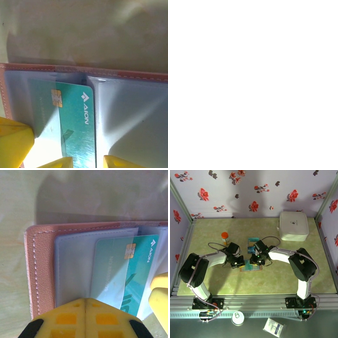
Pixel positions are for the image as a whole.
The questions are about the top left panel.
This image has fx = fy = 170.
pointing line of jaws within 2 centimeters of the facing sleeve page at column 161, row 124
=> no
